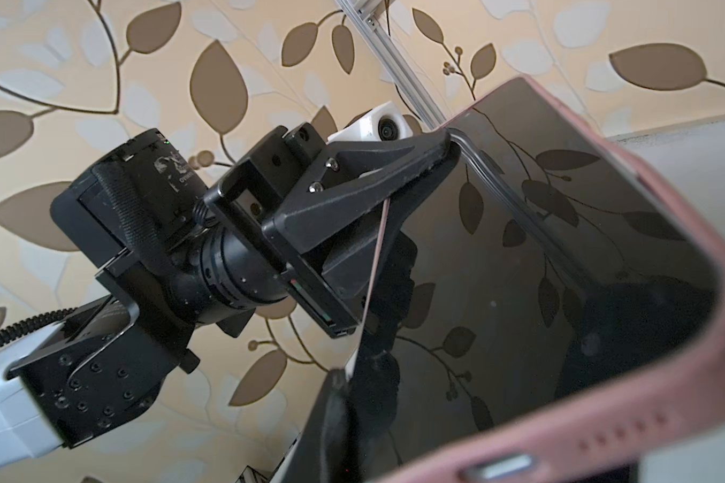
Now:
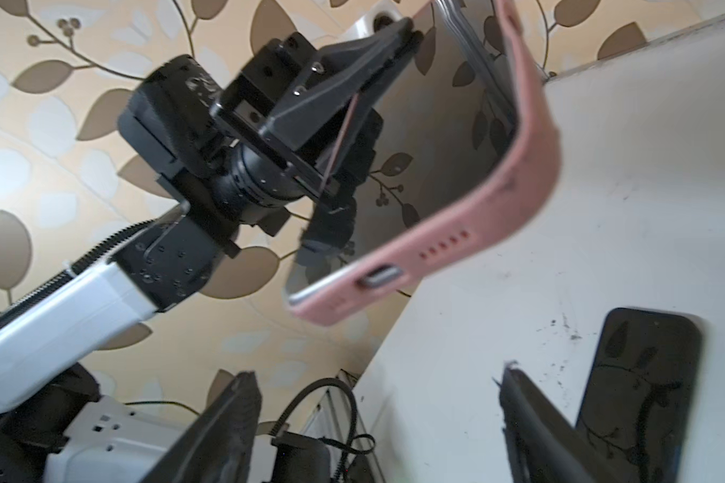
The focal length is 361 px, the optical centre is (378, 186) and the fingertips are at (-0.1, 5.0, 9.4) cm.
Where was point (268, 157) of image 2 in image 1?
[264, 256]
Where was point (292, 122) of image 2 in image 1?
[308, 222]
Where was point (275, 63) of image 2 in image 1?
[284, 152]
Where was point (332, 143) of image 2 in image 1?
[341, 248]
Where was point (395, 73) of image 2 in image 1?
[430, 183]
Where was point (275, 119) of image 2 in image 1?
[287, 216]
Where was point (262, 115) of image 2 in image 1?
[265, 208]
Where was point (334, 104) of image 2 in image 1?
[360, 208]
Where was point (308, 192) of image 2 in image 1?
[303, 301]
